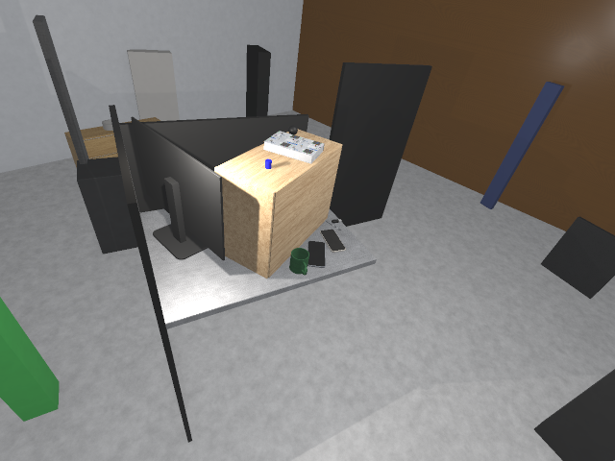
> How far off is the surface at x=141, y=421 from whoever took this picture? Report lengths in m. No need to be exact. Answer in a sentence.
Its depth is about 1.6 m.
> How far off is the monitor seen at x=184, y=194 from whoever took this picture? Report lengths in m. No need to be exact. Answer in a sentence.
Its depth is about 1.2 m.
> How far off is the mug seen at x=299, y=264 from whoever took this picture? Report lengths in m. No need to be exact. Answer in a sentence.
Its depth is about 1.2 m.
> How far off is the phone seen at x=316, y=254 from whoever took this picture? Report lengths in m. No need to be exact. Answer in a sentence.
Its depth is about 1.3 m.
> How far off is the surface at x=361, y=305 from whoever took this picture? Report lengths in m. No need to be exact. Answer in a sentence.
Its depth is about 2.4 m.
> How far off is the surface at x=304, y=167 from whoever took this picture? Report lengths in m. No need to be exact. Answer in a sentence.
Its depth is about 1.1 m.
